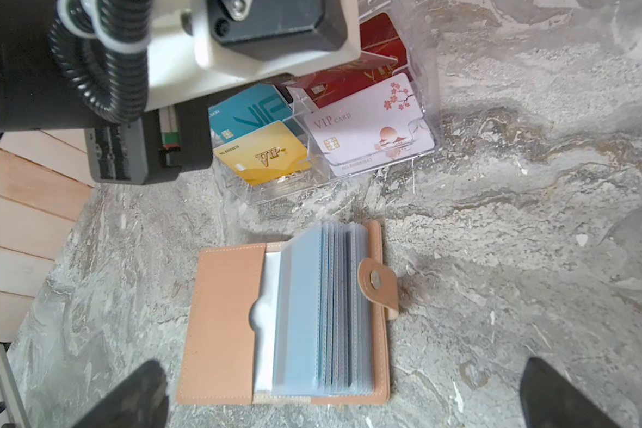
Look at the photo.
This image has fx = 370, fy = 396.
On which side, left or right, of the fingers is the tan card holder seen at (222, 320)? left
In gripper-forward terms, how far away is the tan card holder seen at (222, 320) from the tips? 13.8 cm
